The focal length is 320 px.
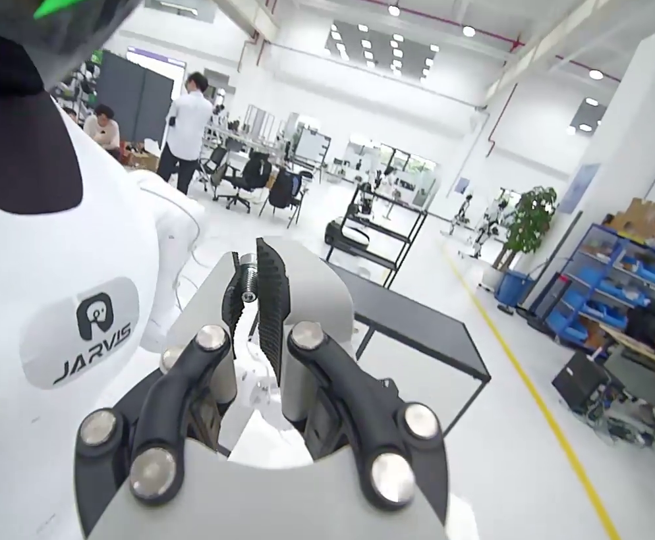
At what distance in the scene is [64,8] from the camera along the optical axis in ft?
0.496

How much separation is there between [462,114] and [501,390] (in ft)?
20.870

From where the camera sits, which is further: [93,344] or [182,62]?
[182,62]

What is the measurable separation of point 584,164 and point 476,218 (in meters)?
2.314

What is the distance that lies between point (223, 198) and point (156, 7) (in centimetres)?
505.7

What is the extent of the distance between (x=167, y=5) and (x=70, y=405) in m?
8.958

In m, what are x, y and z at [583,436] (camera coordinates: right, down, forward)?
(2.177, 1.420, 2.902)

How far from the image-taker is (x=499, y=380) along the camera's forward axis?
10.830ft

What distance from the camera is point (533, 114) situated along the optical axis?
7.138 meters

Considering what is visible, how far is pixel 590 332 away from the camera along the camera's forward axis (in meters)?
4.981

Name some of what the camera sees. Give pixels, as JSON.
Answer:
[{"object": "threaded bolt", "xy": [247, 276]}]

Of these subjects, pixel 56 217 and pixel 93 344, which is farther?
pixel 93 344

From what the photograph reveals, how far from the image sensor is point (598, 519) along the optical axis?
203.7 cm

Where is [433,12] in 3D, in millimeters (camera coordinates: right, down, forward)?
(2200, -5302, 6485)

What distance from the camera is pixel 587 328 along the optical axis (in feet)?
16.673

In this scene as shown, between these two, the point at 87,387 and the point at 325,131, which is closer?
the point at 87,387

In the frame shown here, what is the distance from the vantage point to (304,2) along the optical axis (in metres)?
6.570

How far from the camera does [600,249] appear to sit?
521.7cm
